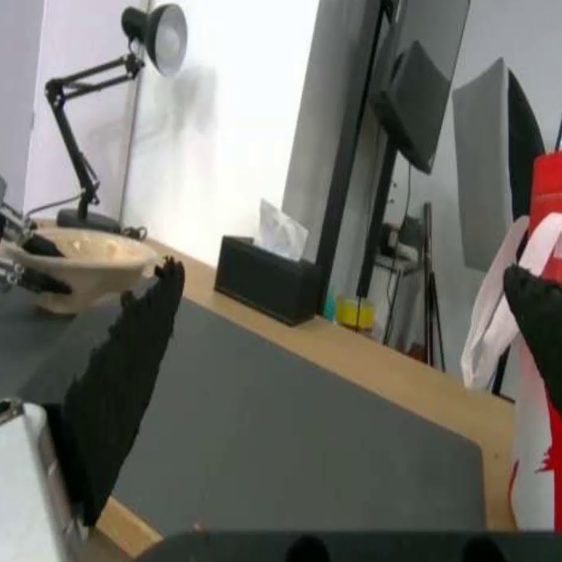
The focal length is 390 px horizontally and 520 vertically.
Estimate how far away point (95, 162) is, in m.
1.179
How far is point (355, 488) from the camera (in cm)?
40.4
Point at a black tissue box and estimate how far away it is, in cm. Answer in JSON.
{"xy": [276, 285], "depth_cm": 80.6}
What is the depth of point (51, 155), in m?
1.254
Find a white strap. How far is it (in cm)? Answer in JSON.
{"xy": [559, 235], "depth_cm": 25.1}
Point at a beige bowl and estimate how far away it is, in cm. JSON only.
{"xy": [103, 263], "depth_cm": 51.3}
